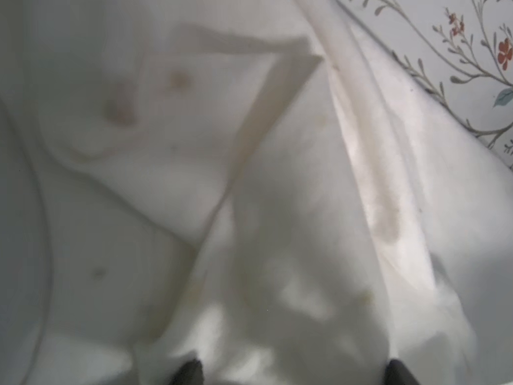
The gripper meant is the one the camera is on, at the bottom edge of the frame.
The approach depth from the fingertips to the cloth near 430,269 is about 4.4 cm.
Before approaching the cloth near 430,269, the arm must first move 5.7 cm to the right and 0.1 cm up.
